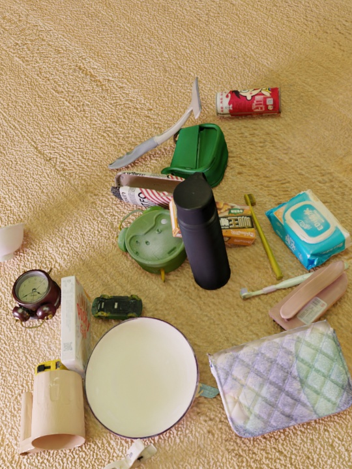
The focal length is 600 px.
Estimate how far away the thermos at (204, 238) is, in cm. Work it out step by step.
Edges: (190, 175), (216, 289)
True size across the line of sight ≈ 19.1 cm
Size in the image = √((216 - 190)² + (289 - 175)²) = 117 px
Depth = focal length × true size / size in the image = 600 × 19.1 / 117 = 97.9 cm
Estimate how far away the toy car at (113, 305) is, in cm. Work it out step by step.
Edges: (91, 307), (142, 307)
True size across the line of sight ≈ 9.0 cm
Size in the image = 142 - 91 = 51 px
Depth = focal length × true size / size in the image = 600 × 9.0 / 51 = 105.9 cm
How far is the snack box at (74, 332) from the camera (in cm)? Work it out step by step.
Edges: (76, 278), (75, 371)
True size across the line of sight ≈ 16.0 cm
Size in the image = √((76 - 75)² + (371 - 278)²) = 93 px
Depth = focal length × true size / size in the image = 600 × 16.0 / 93 = 103.2 cm
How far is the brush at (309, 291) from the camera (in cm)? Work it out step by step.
Edges: (276, 322), (345, 263)
True size across the line of sight ≈ 14.7 cm
Size in the image = √((345 - 276)² + (322 - 263)²) = 91 px
Depth = focal length × true size / size in the image = 600 × 14.7 / 91 = 96.9 cm
